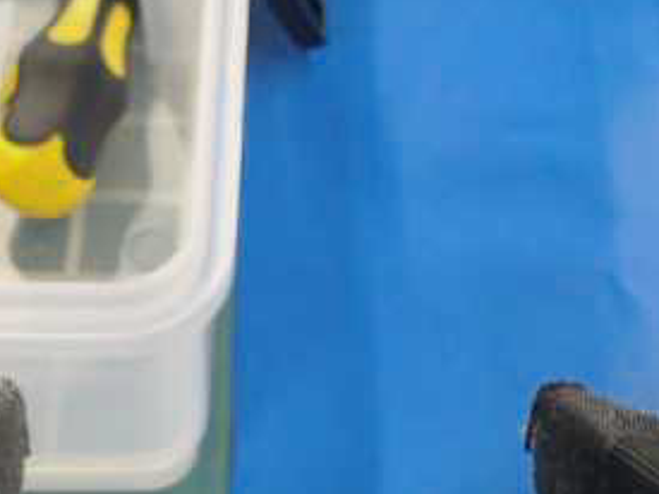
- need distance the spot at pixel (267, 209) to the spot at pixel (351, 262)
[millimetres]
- 25 mm.
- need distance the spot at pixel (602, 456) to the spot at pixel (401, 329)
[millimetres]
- 200 mm.
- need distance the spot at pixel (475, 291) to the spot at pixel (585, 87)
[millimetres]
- 71 mm.
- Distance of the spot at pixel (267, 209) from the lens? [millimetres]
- 359 mm.
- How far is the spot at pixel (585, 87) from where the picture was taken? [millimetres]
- 386 mm.
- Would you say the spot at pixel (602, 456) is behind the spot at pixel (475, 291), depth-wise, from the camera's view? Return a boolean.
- False
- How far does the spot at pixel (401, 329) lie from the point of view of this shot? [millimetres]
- 339 mm.
